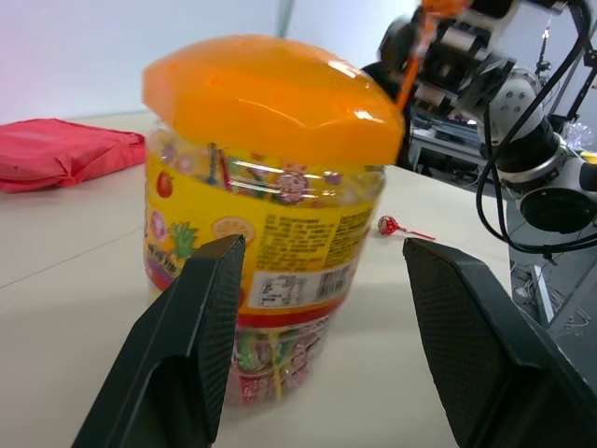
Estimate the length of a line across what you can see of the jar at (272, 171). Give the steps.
Physical size ≈ 21.1 cm
Edge pixels: (272, 37), (274, 400)
Size in pixels = sqrt((274 - 272)^2 + (400 - 37)^2) = 363 px
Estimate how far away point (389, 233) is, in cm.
49.1
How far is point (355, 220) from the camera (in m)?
0.178
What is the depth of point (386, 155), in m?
0.173
